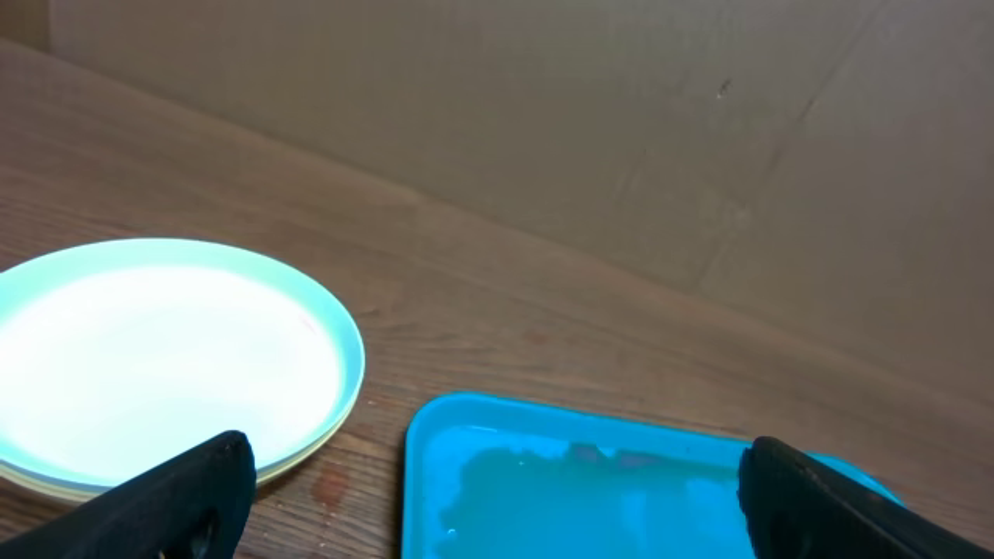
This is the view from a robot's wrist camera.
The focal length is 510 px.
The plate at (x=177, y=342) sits eleven inches from the camera.
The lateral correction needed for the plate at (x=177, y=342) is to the left.
